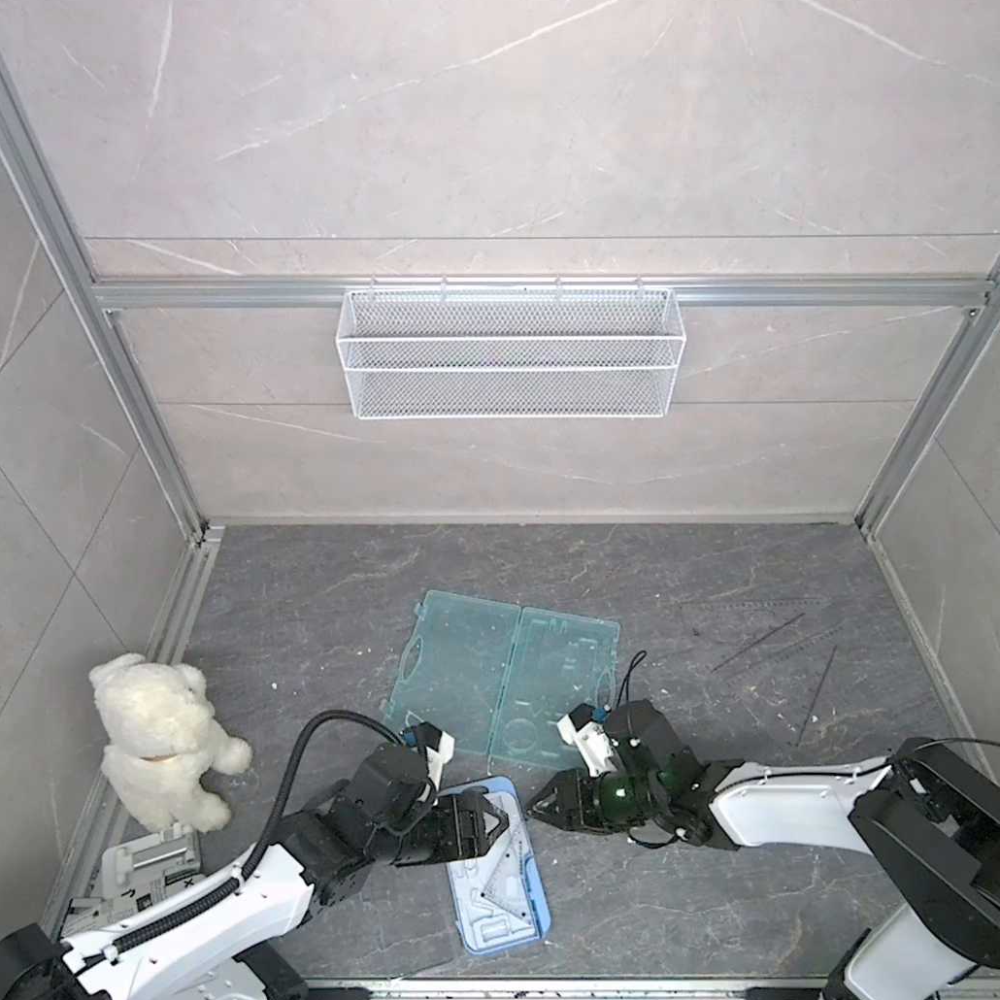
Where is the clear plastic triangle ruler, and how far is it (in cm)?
(779, 676), 104.1 cm
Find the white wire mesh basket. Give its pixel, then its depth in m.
(560, 362), 0.901 m
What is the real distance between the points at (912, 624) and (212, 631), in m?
1.12
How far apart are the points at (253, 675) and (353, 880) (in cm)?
49.3
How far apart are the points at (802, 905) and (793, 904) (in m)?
0.01
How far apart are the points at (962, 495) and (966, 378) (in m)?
0.17
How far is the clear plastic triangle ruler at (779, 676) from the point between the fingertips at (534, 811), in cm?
43.1
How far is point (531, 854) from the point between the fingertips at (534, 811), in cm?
5.1
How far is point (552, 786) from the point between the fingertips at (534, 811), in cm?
6.5
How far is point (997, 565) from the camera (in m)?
0.98
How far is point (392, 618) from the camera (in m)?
1.11
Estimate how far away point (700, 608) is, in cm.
111.8
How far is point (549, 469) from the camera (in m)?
1.19
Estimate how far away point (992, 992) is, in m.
0.79
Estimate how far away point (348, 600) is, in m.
1.12
